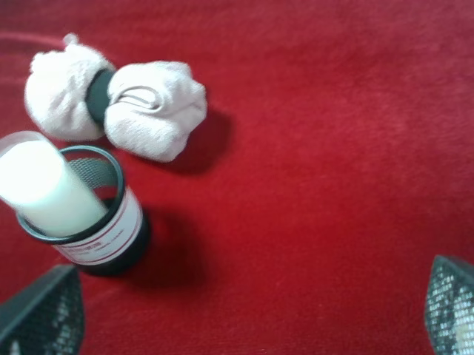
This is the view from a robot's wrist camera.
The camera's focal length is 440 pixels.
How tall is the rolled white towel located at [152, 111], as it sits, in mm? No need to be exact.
Its top is 87 mm up.
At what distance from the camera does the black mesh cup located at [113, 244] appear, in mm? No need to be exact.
Close to 379 mm.
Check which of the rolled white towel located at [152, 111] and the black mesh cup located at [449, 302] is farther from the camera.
I think the rolled white towel.
